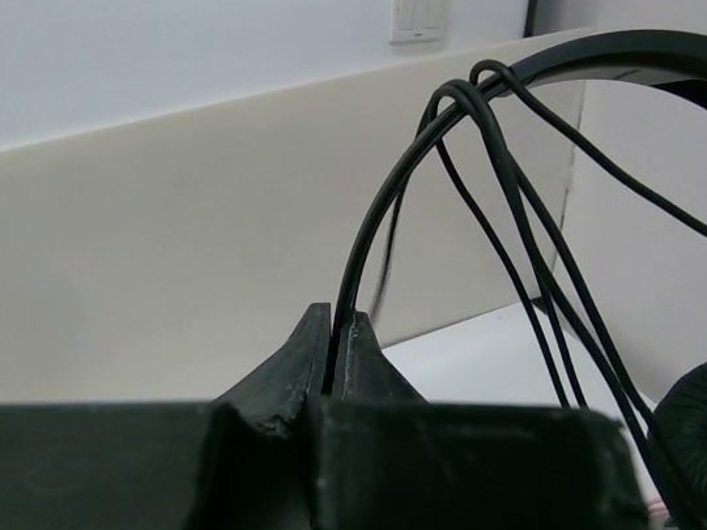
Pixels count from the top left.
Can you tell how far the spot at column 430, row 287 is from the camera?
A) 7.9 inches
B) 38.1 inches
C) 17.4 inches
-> B) 38.1 inches
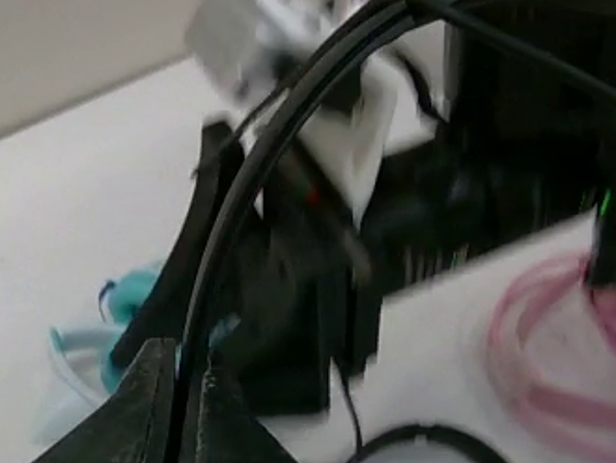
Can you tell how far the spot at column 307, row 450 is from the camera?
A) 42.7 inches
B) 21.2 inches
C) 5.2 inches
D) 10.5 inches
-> B) 21.2 inches
